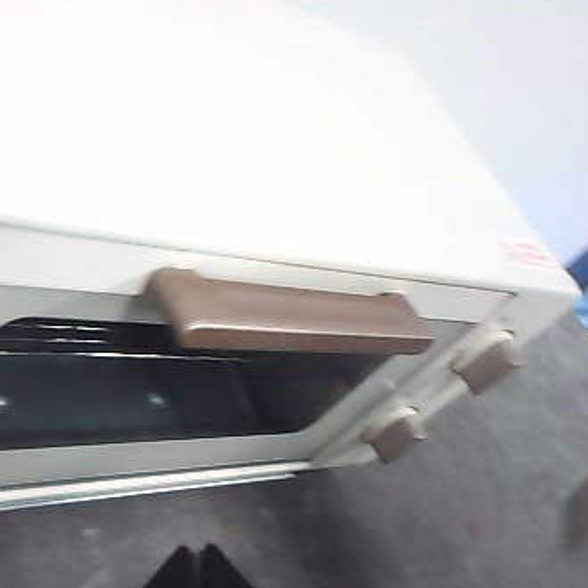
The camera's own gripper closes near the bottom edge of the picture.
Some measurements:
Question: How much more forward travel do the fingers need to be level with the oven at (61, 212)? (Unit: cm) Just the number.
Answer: 13.0

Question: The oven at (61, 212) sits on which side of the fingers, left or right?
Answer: left

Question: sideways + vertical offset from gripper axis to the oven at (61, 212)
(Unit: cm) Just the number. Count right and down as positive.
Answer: (-4.1, -3.3)

